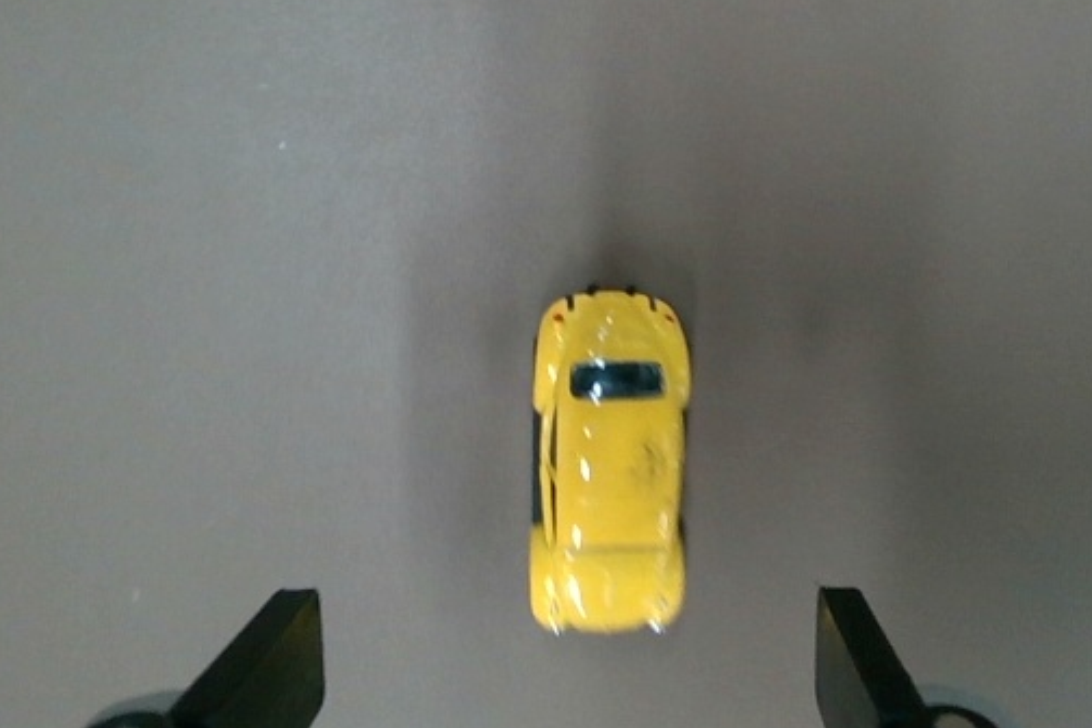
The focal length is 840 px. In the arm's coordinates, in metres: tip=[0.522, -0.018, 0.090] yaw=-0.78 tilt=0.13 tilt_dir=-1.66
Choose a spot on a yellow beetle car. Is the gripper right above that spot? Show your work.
Yellow beetle car: pixel (609, 391)
Going straight down, the gripper lands at: (566, 466)
Offset right in the image ≈ 0.014 m
Offset up in the image ≈ 0.020 m
Image right, in the arm's axes = (cos(yaw), sin(yaw)) = (cos(-0.78), sin(-0.78)) = (0.711, -0.703)
Image up, in the arm's axes = (-sin(yaw), cos(yaw)) = (0.703, 0.711)
Move = offset right * image right + offset up * image up = 0.014 * (0.711, -0.703) + 0.020 * (0.703, 0.711) = (0.024, 0.004) m
Goal = tip + move = (0.522, -0.018) + (0.024, 0.004) = (0.546, -0.014) m
Length of the move = sqrt(0.024^2 + 0.004^2) = 0.024 m
Lined up (within 0.02 m)? 0.024 >= 0.02, so no
